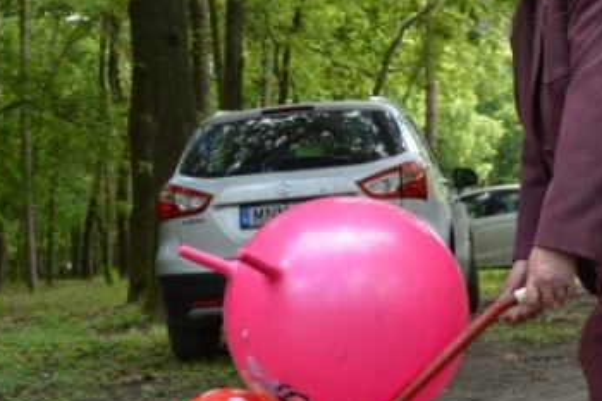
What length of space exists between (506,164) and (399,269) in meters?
64.9

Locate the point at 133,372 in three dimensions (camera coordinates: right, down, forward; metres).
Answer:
(-1.29, 1.32, 9.97)

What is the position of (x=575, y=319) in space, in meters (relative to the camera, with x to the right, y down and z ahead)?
(2.51, 1.08, 11.67)

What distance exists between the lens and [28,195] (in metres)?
27.7

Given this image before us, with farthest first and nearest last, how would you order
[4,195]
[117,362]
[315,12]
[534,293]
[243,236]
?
[4,195] > [315,12] > [117,362] > [243,236] > [534,293]

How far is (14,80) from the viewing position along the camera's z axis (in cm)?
2491

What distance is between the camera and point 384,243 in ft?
12.0

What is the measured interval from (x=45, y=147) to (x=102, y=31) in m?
3.26

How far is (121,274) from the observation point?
48.3 meters

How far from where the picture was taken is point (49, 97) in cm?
2547

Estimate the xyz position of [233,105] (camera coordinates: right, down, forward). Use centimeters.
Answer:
(-100, -140, 1936)

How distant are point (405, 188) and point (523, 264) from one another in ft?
16.4

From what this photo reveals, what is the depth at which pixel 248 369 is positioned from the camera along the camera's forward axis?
3729 mm

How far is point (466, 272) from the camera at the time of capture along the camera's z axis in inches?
396

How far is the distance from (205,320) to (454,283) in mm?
5613

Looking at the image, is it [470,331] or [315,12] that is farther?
[315,12]

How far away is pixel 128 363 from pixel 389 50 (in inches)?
769

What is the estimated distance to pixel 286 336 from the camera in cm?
358

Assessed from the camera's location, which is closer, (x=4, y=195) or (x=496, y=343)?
(x=496, y=343)

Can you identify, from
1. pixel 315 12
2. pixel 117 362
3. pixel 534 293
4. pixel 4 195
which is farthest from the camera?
pixel 4 195

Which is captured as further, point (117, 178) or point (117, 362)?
point (117, 178)

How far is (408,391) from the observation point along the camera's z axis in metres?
3.45

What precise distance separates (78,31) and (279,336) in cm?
2722
